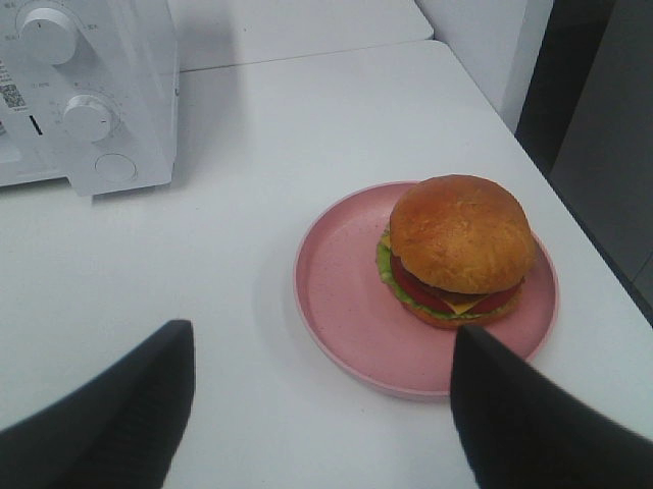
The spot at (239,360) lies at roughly 39.1 cm from the camera.
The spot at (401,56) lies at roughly 67.7 cm from the camera.
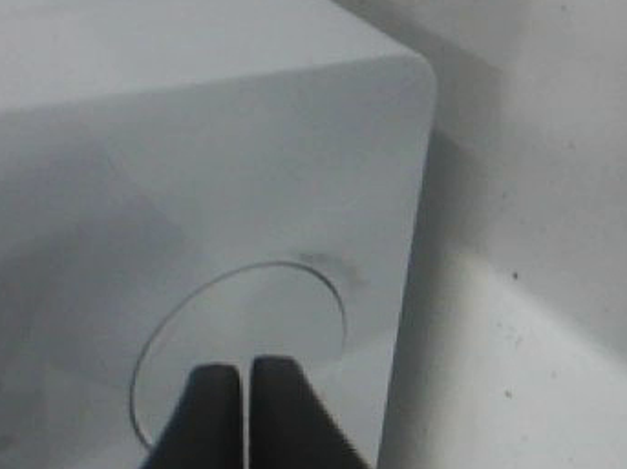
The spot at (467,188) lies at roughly 15.1 cm from the camera.
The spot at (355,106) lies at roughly 12.0 cm from the camera.
